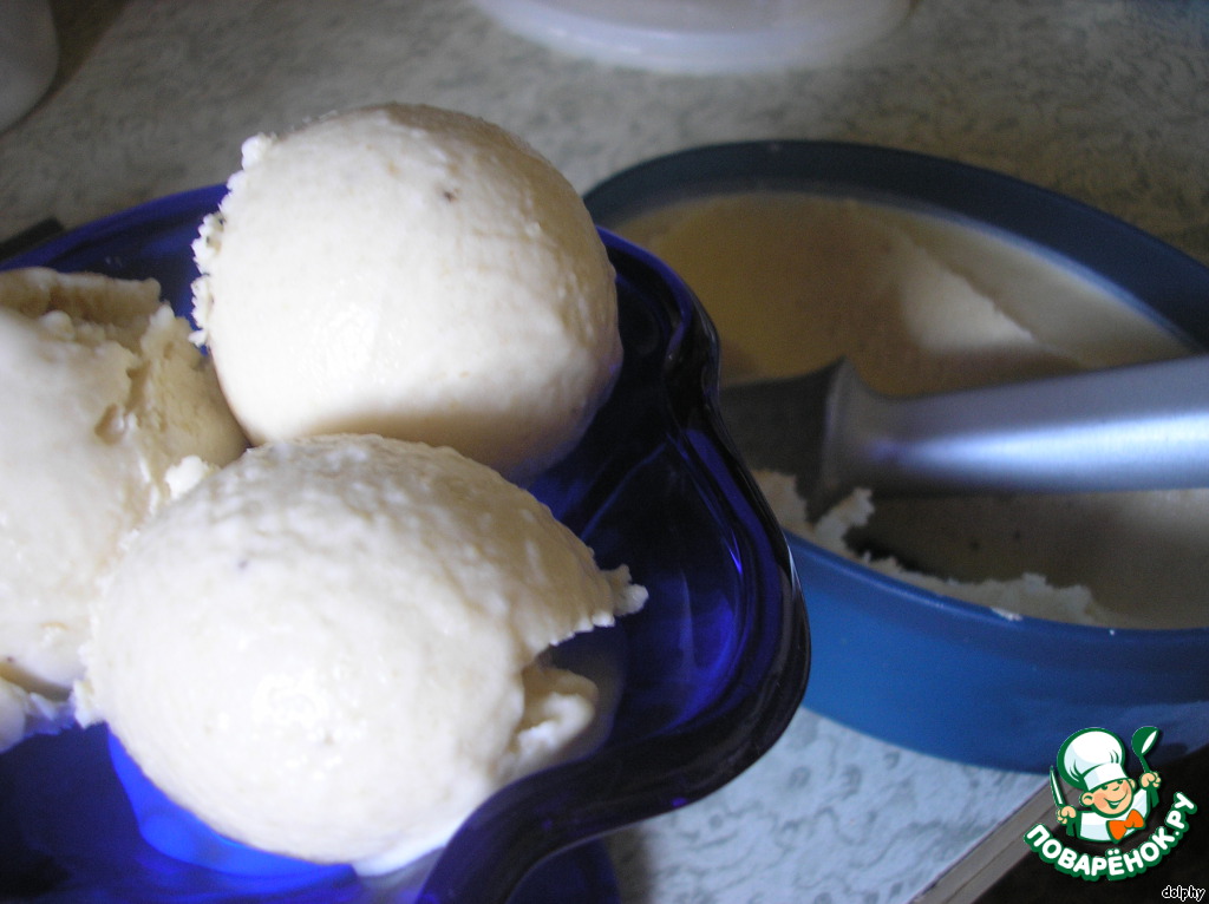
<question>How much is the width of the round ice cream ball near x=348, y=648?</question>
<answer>Best guess: 6 cm.</answer>
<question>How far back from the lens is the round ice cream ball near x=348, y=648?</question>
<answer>About 13 cm.</answer>
